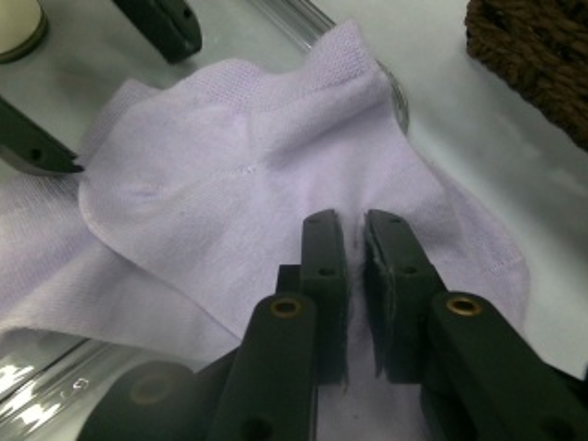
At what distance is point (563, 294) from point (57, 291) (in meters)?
0.133

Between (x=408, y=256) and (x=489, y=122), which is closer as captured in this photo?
(x=408, y=256)

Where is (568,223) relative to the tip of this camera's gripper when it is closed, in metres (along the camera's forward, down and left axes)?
(0.005, -0.005, -0.069)

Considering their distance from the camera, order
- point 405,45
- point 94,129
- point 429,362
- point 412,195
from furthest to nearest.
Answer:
point 405,45
point 94,129
point 412,195
point 429,362

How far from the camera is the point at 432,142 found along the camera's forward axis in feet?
0.434

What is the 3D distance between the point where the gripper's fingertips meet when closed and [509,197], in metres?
0.055

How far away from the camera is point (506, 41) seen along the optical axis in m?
0.127

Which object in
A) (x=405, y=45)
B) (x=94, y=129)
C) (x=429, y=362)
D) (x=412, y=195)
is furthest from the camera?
(x=405, y=45)

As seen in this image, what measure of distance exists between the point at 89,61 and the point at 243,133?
0.301 feet

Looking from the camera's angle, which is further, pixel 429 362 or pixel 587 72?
pixel 587 72

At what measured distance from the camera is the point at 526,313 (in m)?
0.104

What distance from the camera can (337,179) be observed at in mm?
102

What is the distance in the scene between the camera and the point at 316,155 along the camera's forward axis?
0.105m

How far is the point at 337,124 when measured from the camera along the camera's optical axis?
0.339 ft

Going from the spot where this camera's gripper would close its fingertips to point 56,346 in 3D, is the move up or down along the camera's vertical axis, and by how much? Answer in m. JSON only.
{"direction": "down", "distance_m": 0.030}

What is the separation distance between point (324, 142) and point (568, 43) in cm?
7.7

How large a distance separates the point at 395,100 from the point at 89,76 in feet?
0.387

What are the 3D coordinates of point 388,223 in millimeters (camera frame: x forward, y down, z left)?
(89, 1, -21)

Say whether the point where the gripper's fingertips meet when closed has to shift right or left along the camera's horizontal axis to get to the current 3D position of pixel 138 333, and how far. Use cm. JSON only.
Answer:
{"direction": "left", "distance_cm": 5.2}

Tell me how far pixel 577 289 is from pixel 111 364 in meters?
0.134

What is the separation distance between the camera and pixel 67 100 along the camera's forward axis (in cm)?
15.6

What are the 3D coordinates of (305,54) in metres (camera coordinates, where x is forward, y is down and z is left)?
(0.152, -0.063, -0.005)

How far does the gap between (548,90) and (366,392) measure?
0.109 meters

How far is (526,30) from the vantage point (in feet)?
0.389

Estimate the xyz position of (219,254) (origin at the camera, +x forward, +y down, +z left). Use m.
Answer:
(0.100, 0.008, 0.018)

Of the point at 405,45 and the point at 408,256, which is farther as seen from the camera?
the point at 405,45

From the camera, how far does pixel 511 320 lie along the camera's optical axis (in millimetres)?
97
